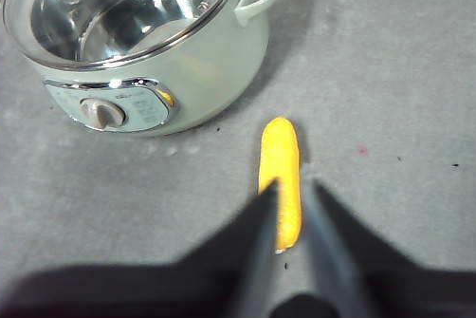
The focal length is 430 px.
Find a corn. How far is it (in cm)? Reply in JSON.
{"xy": [279, 161], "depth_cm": 39.6}
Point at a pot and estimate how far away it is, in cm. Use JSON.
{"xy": [216, 79], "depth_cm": 41.2}
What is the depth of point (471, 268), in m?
0.35
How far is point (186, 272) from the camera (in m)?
0.06
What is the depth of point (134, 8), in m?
0.50
